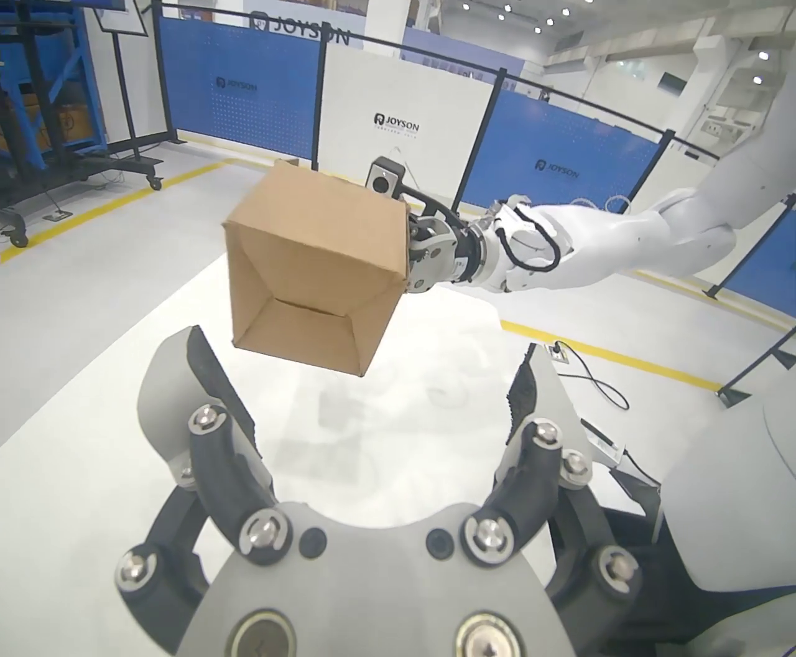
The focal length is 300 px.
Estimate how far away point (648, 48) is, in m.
3.634
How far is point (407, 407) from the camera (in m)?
0.421
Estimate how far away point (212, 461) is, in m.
0.069
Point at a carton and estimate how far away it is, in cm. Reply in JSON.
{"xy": [318, 250], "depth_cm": 12.0}
